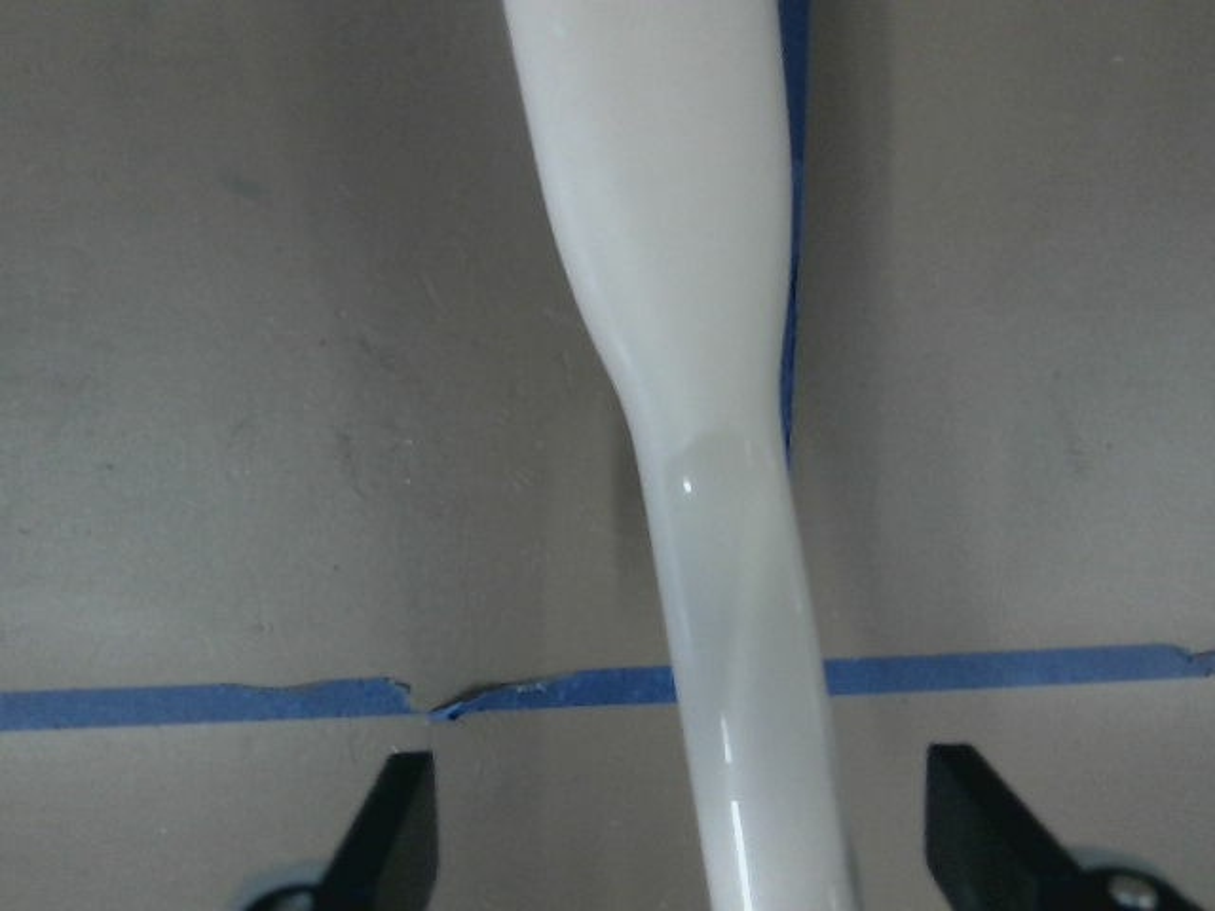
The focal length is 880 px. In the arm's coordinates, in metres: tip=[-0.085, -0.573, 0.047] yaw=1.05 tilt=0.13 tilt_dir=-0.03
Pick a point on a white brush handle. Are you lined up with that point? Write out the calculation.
White brush handle: at (652, 95)
Where the gripper would land: (678, 779)
Error right in the image ≈ -0.005 m
Error up in the image ≈ 0.115 m
Image right, in the arm's axes = (cos(yaw), sin(yaw)) = (cos(1.05), sin(1.05)) = (0.498, 0.867)
Image up, in the arm's axes = (-sin(yaw), cos(yaw)) = (-0.867, 0.498)
Move = error right × image right + error up × image up = -0.005 × (0.498, 0.867) + 0.115 × (-0.867, 0.498) = (-0.102, 0.053) m
Goal = tip + move = (-0.085, -0.573) + (-0.102, 0.053) = (-0.187, -0.520) m
Distance to move = √((-0.102)² + 0.053²) = 0.115 m
Lined up (within 0.02 m)? 0.115 ≥ 0.02, so no
